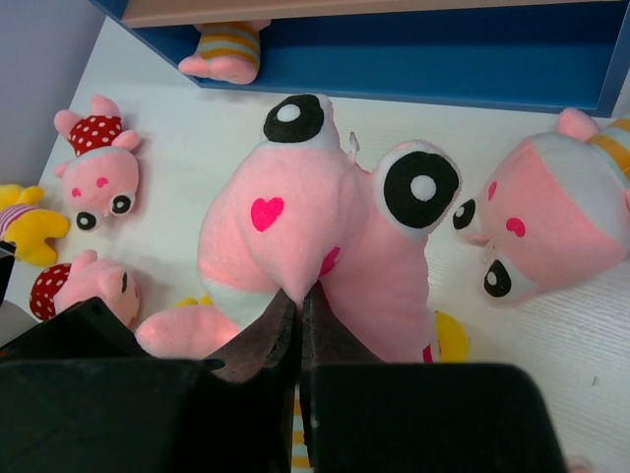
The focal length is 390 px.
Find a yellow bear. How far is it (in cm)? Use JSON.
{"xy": [27, 226], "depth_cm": 60.0}
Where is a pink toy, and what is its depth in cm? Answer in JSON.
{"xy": [99, 181], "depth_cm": 53.5}
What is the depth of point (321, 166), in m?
0.142
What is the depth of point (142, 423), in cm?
3.0
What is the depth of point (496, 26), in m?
0.368
